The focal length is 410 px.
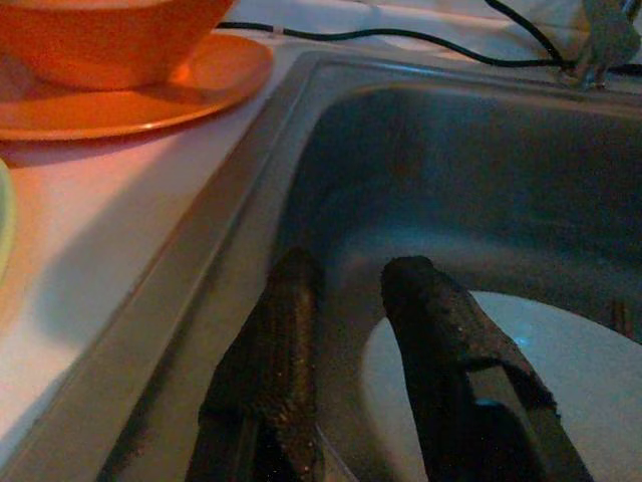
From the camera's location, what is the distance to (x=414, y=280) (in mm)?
83

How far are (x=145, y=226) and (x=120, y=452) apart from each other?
0.313ft

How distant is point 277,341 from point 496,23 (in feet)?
1.400

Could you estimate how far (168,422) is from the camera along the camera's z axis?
3.34 inches

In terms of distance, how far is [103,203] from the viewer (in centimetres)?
16.8

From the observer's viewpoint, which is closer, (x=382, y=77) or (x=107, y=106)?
(x=107, y=106)

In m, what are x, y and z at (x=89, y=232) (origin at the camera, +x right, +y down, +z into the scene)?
(-0.090, -0.004, 0.153)

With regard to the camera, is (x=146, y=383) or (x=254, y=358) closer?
(x=254, y=358)

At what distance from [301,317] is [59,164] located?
178mm

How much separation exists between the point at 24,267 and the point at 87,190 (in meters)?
0.049

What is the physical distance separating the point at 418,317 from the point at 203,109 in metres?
0.191

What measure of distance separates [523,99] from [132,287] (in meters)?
0.289

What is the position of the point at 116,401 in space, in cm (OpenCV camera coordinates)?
(-4.5, 3.4, 8.7)

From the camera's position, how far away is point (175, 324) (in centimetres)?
10.6

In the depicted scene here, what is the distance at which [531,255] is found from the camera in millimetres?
332

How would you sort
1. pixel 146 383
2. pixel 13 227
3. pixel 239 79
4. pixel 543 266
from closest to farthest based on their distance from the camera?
1. pixel 146 383
2. pixel 13 227
3. pixel 239 79
4. pixel 543 266

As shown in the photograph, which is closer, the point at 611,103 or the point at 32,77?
the point at 32,77

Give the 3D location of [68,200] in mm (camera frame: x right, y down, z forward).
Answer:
(-108, -18, 169)

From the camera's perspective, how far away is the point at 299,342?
0.067 metres

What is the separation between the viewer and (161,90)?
0.248m

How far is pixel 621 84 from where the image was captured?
1.181 feet

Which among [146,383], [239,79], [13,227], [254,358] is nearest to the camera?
[254,358]

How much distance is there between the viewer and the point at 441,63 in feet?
1.180
